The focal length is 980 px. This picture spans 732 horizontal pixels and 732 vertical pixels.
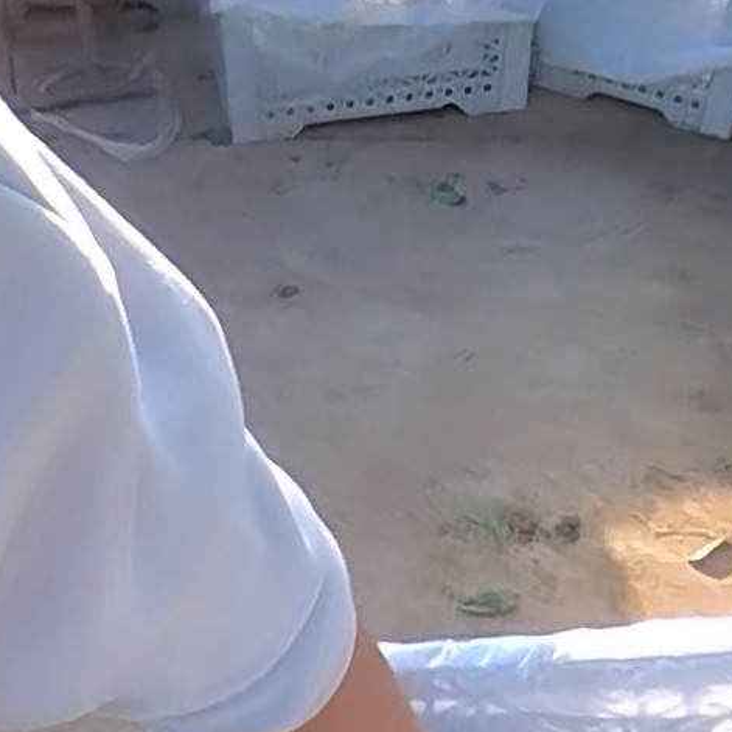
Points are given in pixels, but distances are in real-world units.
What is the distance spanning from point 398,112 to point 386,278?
1.098ft

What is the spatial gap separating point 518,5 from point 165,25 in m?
0.606

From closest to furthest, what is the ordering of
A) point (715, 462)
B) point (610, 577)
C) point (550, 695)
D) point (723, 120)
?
1. point (550, 695)
2. point (610, 577)
3. point (715, 462)
4. point (723, 120)

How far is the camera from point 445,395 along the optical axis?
0.993 meters

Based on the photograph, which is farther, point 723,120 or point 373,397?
point 723,120

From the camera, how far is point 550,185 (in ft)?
4.122

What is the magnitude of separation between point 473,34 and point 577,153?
212 mm

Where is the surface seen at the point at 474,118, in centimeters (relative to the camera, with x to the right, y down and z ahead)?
(15.2, -34.6, 137.6)

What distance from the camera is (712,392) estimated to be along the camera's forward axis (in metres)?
1.004

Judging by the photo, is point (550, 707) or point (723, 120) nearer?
point (550, 707)

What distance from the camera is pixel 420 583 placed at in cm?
84.2

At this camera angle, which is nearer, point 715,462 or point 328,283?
point 715,462

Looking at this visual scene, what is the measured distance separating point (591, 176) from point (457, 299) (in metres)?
0.297

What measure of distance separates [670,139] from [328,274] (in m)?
0.527

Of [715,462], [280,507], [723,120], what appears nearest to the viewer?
[280,507]

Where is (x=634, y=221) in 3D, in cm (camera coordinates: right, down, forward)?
(32.4, -17.5, 120.6)

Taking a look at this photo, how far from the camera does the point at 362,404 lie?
0.981 m

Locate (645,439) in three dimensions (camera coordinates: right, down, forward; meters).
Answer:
(0.264, 0.068, 0.960)

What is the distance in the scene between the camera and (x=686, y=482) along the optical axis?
91.7cm

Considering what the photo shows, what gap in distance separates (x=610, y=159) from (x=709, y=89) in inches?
6.45

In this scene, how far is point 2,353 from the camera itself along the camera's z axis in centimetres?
18.6

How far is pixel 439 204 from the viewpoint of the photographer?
1.238 m

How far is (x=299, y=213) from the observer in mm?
1227
